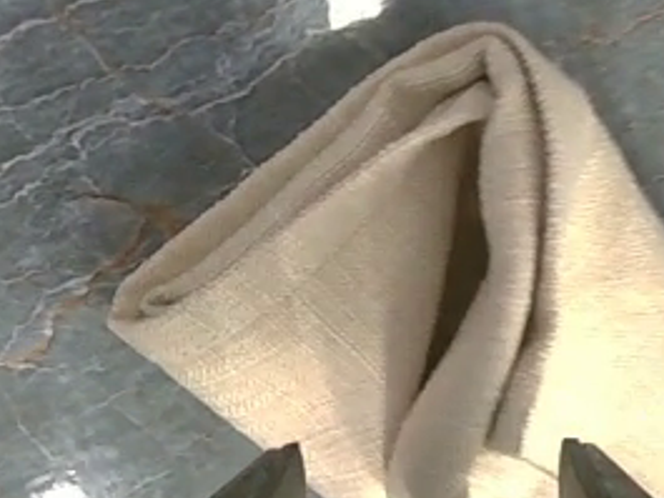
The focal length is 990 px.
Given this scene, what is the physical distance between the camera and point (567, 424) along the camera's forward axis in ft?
0.64

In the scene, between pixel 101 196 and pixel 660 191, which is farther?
pixel 660 191

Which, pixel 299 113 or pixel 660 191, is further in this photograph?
pixel 660 191

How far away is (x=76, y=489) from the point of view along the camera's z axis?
0.660 ft

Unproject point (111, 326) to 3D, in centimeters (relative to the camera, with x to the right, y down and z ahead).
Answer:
(-3.7, 1.4, 17.3)

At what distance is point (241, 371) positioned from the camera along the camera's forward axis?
0.17 m

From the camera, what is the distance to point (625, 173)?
0.569 feet

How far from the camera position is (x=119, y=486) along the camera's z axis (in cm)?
20.4

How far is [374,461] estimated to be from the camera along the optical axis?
0.19 meters

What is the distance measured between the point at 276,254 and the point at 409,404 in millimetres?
41

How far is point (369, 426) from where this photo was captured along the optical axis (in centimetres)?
18.5

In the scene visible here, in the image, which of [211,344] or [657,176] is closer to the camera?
[211,344]

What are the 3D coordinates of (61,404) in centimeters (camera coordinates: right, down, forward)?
(-5.1, 3.0, 19.0)

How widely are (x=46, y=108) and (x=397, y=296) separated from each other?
0.214 feet

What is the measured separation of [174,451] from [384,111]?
84 mm

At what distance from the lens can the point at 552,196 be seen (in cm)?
16.4

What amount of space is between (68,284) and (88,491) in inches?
1.96

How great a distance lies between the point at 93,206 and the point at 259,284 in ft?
0.10

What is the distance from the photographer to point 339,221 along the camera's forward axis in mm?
167

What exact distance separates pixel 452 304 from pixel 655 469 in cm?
7.2

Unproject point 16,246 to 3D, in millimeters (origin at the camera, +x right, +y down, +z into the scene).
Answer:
(-53, 0, 172)
